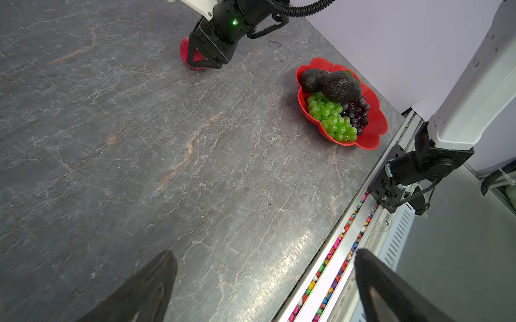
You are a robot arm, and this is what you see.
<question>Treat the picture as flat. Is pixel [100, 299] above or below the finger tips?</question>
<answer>below</answer>
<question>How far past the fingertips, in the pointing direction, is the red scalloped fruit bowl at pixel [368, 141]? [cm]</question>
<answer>32.6 cm</answer>
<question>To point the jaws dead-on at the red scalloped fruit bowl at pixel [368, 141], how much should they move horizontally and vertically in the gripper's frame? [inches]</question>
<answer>right: 10.0 in, down: 2.6 in</answer>
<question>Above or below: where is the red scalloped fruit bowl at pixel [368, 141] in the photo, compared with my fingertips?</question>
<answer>above</answer>
